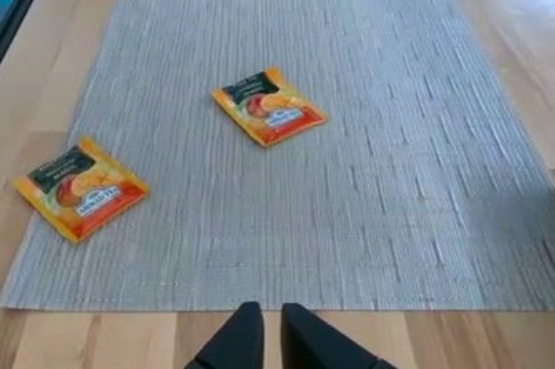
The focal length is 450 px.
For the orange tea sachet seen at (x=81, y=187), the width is 6.4 cm.
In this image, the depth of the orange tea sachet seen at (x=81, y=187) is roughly 31.0 cm.
